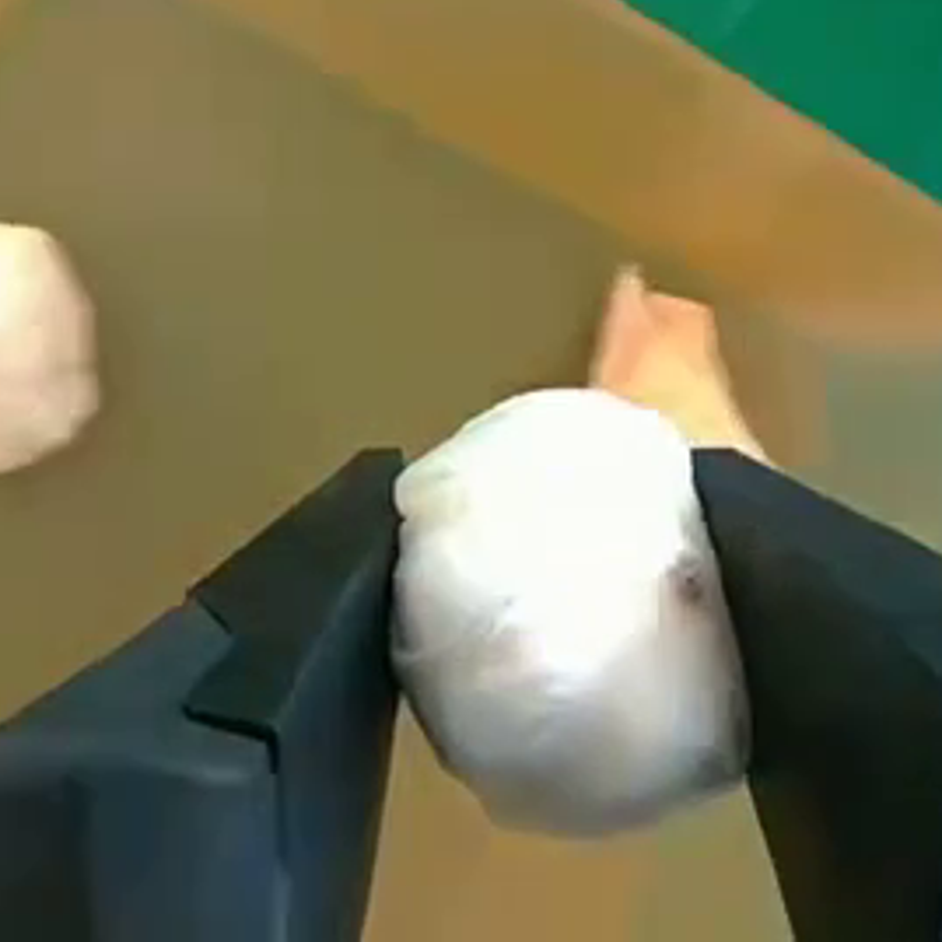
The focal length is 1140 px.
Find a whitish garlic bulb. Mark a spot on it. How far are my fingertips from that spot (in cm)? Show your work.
Where the fingertips would meet: at (549, 521), depth ≈ 11.0 cm
Whitish garlic bulb: at (562, 635), depth ≈ 8.4 cm
Ahead = object depth − fingertip depth = 8.4 − 11.0 = -2.6 cm
Right of the fingertips ≈ -0.1 cm
Down from the fingertips ≈ 0.4 cm
Straight-line distance = √(ahead² + right² + down²) = √((-2.6)² + (-0.1)² + 0.4²) = 2.6 cm
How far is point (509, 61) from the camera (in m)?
0.17
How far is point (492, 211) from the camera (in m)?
0.20
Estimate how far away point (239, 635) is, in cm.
6.9
